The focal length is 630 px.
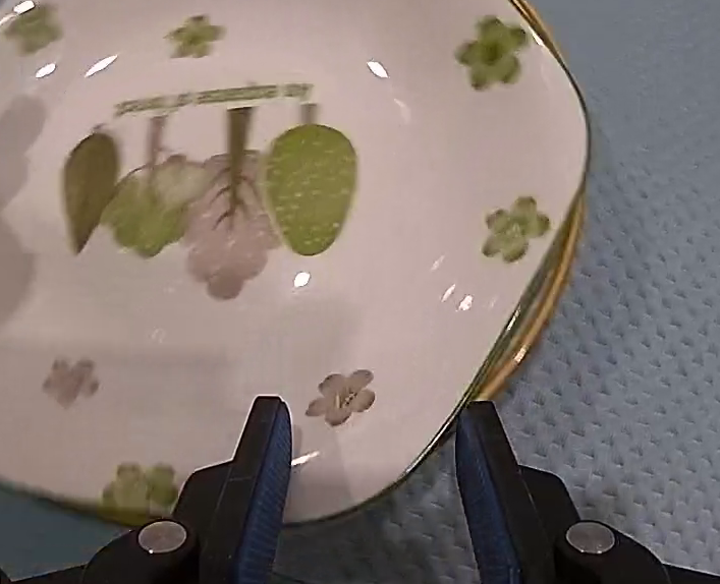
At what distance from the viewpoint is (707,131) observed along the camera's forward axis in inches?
6.86

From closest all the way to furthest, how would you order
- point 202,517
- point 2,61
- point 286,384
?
point 202,517, point 286,384, point 2,61

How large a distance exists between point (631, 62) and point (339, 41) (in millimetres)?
96

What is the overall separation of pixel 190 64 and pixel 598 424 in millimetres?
157

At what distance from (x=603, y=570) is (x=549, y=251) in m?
0.074

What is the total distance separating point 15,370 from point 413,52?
14.0 centimetres

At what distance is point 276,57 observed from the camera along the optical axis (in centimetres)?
17.8

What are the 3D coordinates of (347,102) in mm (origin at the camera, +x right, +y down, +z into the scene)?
(-3, -53, 172)

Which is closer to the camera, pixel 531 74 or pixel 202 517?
pixel 202 517

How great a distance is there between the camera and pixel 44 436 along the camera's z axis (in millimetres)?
142

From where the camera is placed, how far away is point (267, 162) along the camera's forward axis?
0.171 metres

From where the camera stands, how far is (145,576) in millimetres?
70

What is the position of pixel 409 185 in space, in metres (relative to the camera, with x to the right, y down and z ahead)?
(0.013, -0.027, 0.161)

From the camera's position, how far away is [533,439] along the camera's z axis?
0.152m

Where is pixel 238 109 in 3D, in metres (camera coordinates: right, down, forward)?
(-0.035, -0.053, 0.175)

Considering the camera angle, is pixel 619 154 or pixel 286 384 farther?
pixel 619 154

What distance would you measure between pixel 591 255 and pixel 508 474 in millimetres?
92

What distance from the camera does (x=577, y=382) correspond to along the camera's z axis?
0.156m

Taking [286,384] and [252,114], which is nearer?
[286,384]

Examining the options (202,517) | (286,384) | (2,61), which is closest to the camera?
(202,517)

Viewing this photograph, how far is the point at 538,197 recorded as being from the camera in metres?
0.135

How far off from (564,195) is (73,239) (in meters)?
0.132

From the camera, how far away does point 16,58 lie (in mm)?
167
